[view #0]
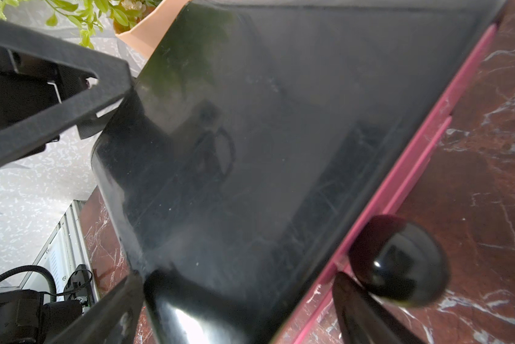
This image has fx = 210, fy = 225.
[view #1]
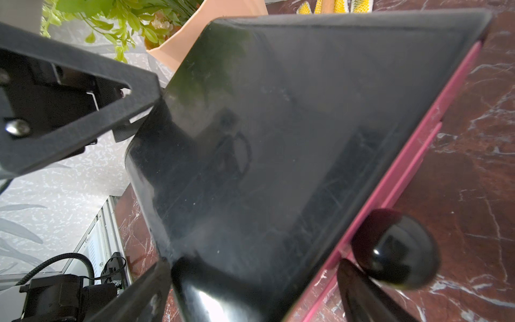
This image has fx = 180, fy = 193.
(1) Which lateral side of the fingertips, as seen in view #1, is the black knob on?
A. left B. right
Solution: B.
